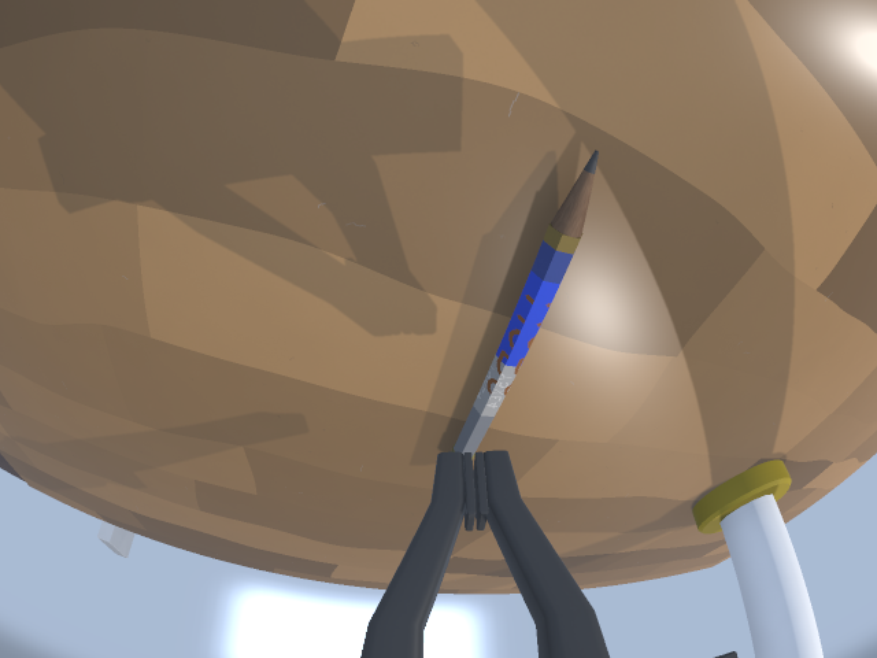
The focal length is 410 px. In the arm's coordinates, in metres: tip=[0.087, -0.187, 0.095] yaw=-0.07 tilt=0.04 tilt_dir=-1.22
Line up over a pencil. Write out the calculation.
Pencil: at (530, 307)
Going straight down, the gripper lands at: (464, 378)
Error right in the picture ≈ 0.016 m
Error up in the picture ≈ 0.039 m
Picture right, in the arm's axes = (cos(yaw), sin(yaw)) = (cos(-0.07), sin(-0.07)) = (0.998, -0.070)
Picture up, in the arm's axes = (-sin(yaw), cos(yaw)) = (0.070, 0.998)
Move = error right * picture right + error up * picture up = 0.016 * (0.998, -0.070) + 0.039 * (0.070, 0.998) = (0.019, 0.038) m
Target = tip + move = (0.087, -0.187) + (0.019, 0.038) = (0.106, -0.149) m
Length of the move = sqrt(0.019^2 + 0.038^2) = 0.042 m
Lined up before the move (within 0.02 m)? 0.042 >= 0.02, so no
